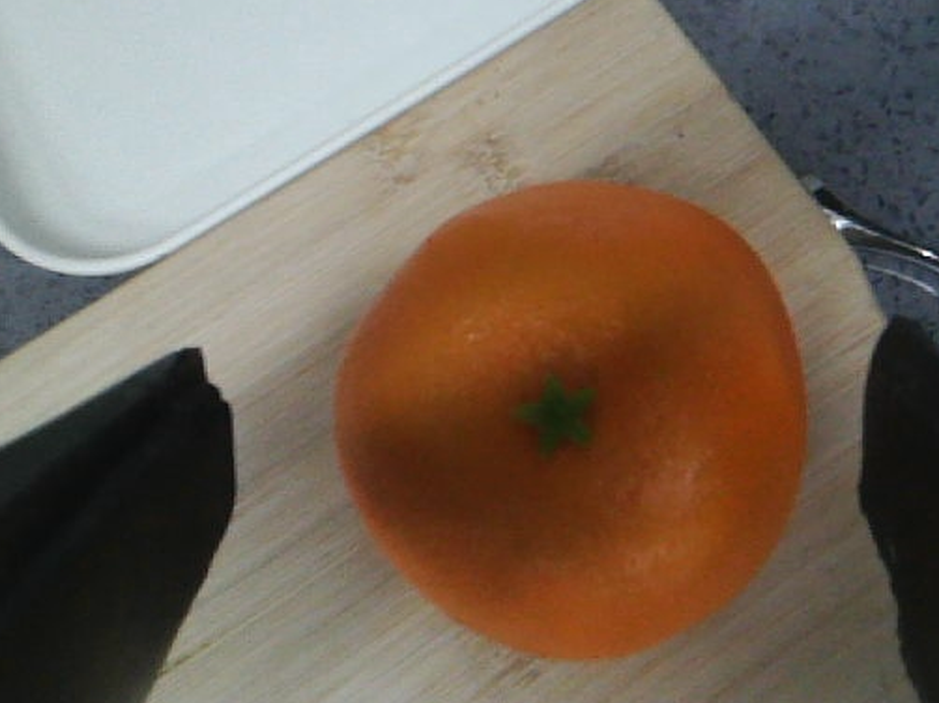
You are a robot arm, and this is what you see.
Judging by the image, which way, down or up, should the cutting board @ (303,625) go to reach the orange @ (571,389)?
up
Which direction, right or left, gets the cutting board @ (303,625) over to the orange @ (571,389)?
right
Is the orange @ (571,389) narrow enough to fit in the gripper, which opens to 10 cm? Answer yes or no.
Yes.
